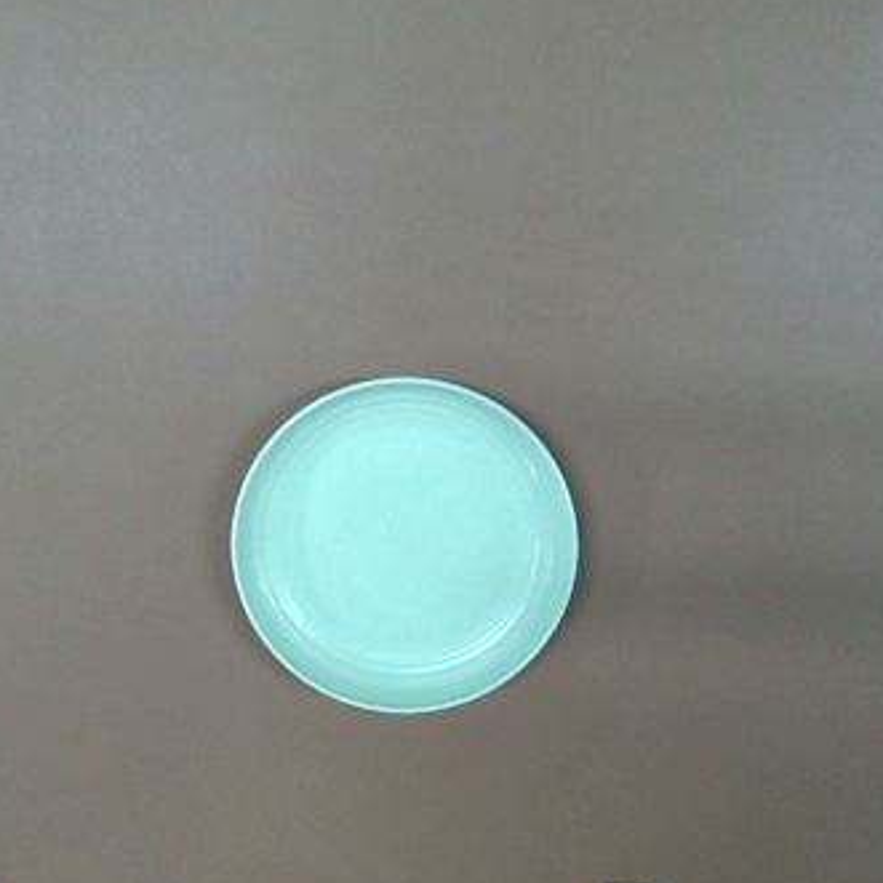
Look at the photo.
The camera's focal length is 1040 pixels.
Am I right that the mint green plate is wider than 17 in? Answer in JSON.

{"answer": false}

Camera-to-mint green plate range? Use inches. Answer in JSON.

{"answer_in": 24.2}

